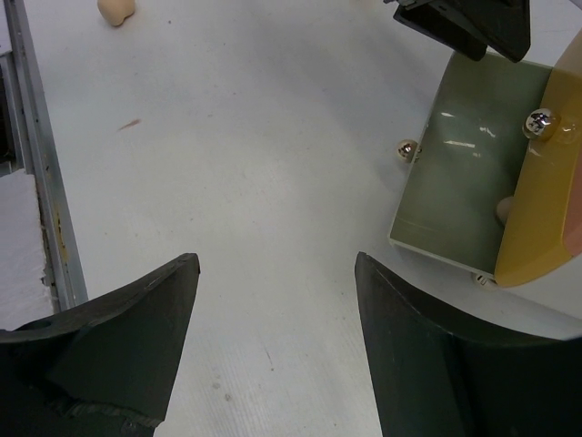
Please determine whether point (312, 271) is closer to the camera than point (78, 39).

yep

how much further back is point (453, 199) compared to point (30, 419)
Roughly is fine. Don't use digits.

thirty-one centimetres

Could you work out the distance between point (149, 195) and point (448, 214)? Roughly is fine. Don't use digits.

thirty-four centimetres

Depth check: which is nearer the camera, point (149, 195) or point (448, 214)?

point (448, 214)

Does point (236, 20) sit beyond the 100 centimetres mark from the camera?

nope

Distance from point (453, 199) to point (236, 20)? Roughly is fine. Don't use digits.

forty centimetres

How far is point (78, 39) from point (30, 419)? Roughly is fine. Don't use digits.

sixty-five centimetres

